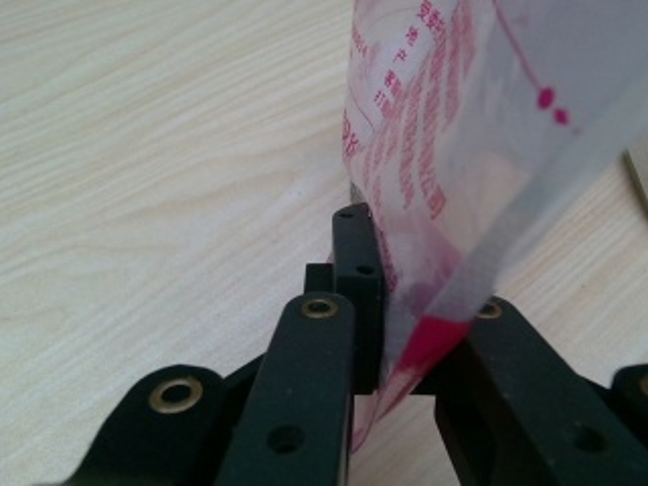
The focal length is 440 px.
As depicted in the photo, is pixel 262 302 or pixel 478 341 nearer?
pixel 478 341

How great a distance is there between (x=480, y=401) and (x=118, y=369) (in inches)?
4.50

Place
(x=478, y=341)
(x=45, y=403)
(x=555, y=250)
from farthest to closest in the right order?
(x=555, y=250)
(x=45, y=403)
(x=478, y=341)

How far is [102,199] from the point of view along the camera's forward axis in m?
0.17

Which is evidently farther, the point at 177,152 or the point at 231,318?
the point at 177,152

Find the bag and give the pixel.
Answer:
[444, 152]

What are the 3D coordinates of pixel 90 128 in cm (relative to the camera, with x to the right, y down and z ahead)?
(-10.2, -5.0, 19.6)

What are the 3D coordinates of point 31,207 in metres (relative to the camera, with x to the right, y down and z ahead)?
(-0.111, -0.013, 0.171)

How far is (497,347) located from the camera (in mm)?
67

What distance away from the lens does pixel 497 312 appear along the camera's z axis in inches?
3.00

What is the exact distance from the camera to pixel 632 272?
0.15 meters

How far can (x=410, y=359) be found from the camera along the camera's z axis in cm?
7.3

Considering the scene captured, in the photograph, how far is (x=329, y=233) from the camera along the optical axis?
6.45 inches

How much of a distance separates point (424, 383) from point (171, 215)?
0.400 ft

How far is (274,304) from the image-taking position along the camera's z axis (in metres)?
0.15

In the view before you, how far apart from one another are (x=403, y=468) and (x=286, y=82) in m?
0.17

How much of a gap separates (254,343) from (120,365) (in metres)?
0.04

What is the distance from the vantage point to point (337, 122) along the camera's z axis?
0.647ft
